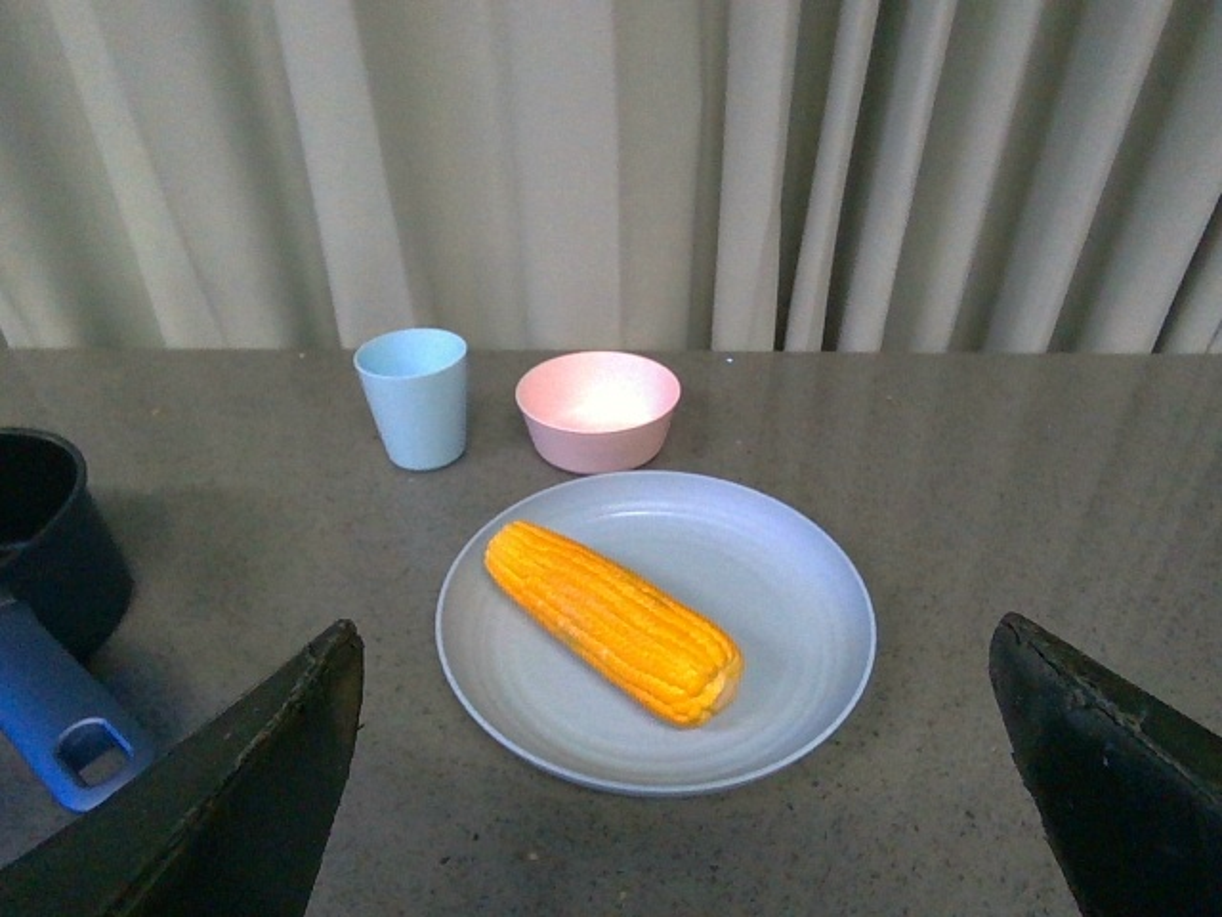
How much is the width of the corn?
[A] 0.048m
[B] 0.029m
[A] 0.048m
